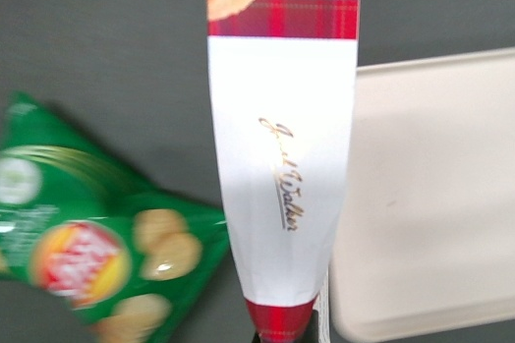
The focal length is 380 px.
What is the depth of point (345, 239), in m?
0.35
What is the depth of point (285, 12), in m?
0.10
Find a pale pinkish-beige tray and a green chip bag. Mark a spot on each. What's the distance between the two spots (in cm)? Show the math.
Pale pinkish-beige tray: pixel (488, 179), depth ≈ 35.4 cm
Green chip bag: pixel (90, 247), depth ≈ 26.8 cm
Gap in the image plane ≈ 32.5 cm
Depth gap = 35.4 - 26.8 = 8.6 cm
Distance = √(gap in the image plane² + depth gap²) = √(32.5² + 8.6²) = 33.6 cm
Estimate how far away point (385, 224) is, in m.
0.35
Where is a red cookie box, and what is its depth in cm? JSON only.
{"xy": [282, 158], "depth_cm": 10.6}
